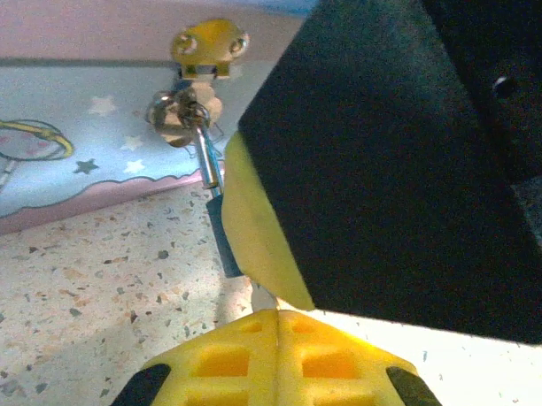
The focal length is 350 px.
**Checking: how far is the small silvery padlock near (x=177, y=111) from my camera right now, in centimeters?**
9.6 cm

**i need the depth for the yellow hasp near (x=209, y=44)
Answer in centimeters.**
8.5 cm

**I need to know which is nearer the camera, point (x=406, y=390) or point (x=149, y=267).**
Point (x=406, y=390)

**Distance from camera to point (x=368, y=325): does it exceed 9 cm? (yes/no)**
Yes

